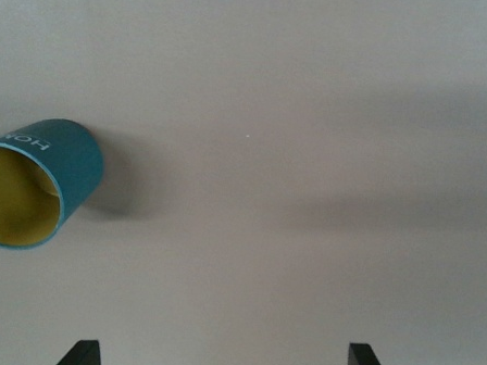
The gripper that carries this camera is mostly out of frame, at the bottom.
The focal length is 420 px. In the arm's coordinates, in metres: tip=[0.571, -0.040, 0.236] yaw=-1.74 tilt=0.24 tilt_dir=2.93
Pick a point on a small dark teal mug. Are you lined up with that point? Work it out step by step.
Small dark teal mug: at (15, 186)
Where the gripper would land: (243, 173)
Error right in the image ≈ -0.202 m
Error up in the image ≈ -0.003 m
Image right, in the arm's axes = (cos(yaw), sin(yaw)) = (cos(-1.74), sin(-1.74)) = (-0.168, -0.986)
Image up, in the arm's axes = (-sin(yaw), cos(yaw)) = (0.986, -0.168)
Move = error right · image right + error up · image up = -0.202 · (-0.168, -0.986) + (-0.003) · (0.986, -0.168) = (0.031, 0.200) m
Goal = tip + move = (0.571, -0.040) + (0.031, 0.200) = (0.602, 0.160) m
Length of the move = √(0.031² + 0.200²) = 0.202 m
Lined up (within 0.02 m)? 0.202 ≥ 0.02, so no
